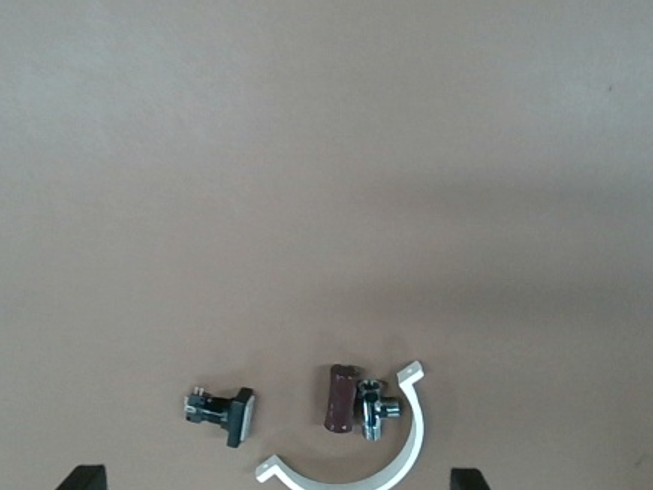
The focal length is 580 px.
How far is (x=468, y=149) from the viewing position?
533 millimetres

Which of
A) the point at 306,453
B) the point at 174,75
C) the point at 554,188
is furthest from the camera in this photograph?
the point at 306,453

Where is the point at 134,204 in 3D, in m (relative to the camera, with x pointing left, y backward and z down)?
(0.176, -0.528, -0.036)

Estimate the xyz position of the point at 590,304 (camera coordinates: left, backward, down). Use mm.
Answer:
(-258, -568, 59)

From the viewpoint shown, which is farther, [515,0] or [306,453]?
[306,453]

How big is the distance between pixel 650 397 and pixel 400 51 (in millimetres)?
428

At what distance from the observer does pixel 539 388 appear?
583 mm

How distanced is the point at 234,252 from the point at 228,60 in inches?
6.65

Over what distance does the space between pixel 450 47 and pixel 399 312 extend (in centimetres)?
24.3

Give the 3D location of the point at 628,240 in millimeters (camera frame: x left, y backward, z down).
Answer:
(-287, -557, -4)

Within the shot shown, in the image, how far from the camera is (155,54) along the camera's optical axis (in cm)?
50.5

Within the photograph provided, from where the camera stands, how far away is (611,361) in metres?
0.581

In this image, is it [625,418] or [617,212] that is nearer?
[617,212]

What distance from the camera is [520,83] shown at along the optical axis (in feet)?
1.721

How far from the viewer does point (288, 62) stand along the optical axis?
512mm

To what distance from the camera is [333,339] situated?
1.845 ft

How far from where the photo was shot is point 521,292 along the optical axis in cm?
56.2

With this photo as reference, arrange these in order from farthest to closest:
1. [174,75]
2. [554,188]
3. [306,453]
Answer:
[306,453]
[554,188]
[174,75]

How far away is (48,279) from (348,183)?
294 mm

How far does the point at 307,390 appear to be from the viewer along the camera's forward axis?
571 mm

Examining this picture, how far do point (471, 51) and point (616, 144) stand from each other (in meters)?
0.160

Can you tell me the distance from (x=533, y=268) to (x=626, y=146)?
138 mm
